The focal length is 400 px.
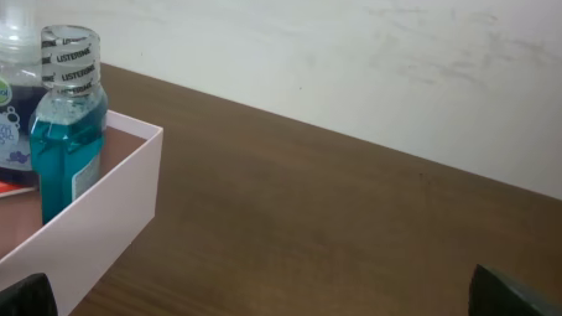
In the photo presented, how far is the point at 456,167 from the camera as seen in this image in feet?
2.041

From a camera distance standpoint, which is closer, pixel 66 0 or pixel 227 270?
pixel 227 270

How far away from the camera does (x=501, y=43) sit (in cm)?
54.1

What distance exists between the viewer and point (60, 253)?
22.1 centimetres

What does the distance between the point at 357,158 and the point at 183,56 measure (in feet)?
1.023

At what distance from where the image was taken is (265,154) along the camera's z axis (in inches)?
20.40

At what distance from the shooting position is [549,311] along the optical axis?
0.249 feet

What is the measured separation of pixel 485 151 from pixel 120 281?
53.1 centimetres

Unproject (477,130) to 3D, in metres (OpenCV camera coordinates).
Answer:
(0.279, -0.039, 0.597)

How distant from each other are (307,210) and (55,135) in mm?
275

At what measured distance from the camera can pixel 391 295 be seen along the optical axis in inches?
14.04

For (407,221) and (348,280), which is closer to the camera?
(348,280)

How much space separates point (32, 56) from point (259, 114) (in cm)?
37.0

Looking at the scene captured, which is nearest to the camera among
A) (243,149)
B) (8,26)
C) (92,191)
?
(92,191)

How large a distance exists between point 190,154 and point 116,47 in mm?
296

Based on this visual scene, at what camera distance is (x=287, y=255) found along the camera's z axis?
0.366 meters

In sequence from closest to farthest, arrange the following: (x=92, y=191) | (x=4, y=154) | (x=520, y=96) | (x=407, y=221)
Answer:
(x=92, y=191), (x=4, y=154), (x=407, y=221), (x=520, y=96)

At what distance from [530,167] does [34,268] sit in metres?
0.637

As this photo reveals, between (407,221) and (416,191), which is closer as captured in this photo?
(407,221)

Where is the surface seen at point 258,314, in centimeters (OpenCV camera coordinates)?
(-1.8, 11.7, 30.4)

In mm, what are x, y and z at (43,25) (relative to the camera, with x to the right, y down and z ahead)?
(-408, -228, 650)

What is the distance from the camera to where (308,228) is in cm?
40.7

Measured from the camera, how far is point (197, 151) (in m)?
0.483
